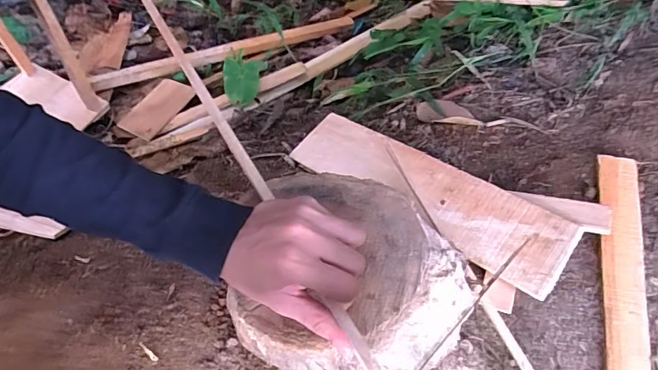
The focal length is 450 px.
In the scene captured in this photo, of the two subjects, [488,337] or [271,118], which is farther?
[271,118]

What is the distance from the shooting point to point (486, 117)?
0.68 m

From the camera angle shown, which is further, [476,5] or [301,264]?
[476,5]

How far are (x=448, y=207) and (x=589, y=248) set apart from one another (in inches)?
6.79

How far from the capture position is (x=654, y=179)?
0.58 metres

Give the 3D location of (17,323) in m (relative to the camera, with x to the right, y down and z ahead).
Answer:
(-0.372, 0.165, 0.543)

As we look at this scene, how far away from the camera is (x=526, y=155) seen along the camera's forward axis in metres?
0.63

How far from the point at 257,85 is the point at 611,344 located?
0.72 meters

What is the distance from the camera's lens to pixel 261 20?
46.06 inches

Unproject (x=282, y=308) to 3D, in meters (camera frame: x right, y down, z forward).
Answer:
(-0.035, 0.094, 0.343)

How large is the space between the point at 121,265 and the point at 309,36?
28.80 inches

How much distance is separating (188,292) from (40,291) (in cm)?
19.6

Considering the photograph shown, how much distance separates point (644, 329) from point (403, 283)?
0.32m

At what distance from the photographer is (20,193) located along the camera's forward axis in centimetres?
34.6

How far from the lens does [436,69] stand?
78.5cm

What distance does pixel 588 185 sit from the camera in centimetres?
57.7

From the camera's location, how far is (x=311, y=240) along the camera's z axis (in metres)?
0.32

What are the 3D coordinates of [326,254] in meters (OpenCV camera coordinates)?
(-0.002, 0.050, 0.322)

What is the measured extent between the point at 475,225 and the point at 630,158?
24.2 cm

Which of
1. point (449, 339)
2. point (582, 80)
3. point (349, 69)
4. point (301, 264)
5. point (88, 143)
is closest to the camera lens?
point (301, 264)

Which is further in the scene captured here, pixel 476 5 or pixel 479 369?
pixel 476 5

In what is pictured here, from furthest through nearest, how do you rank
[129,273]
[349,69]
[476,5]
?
[349,69] → [476,5] → [129,273]

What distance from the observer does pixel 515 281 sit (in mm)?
500
